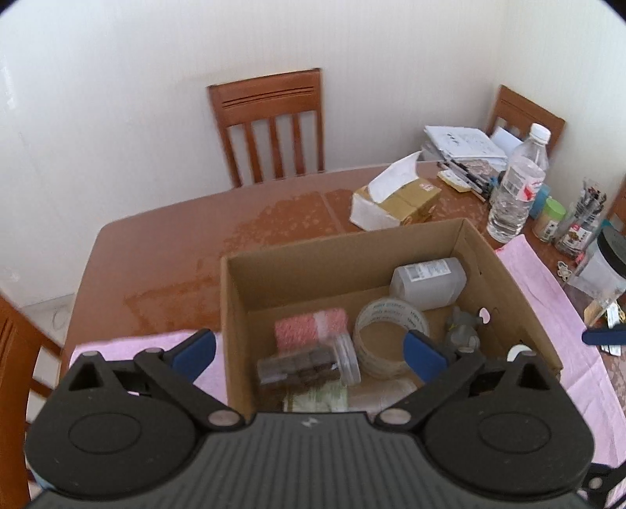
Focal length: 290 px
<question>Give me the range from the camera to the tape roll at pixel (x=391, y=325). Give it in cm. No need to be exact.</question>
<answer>roughly 35 cm</answer>
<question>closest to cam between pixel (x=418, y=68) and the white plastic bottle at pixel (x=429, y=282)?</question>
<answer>the white plastic bottle at pixel (x=429, y=282)</answer>
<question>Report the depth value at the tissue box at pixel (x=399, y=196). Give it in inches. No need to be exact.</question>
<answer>roughly 17 in</answer>
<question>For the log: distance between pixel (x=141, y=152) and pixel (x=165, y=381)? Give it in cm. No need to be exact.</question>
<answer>roughly 110 cm</answer>
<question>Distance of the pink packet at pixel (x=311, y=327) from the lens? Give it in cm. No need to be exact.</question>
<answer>roughly 31 cm</answer>
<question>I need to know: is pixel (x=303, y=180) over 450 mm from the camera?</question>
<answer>yes</answer>
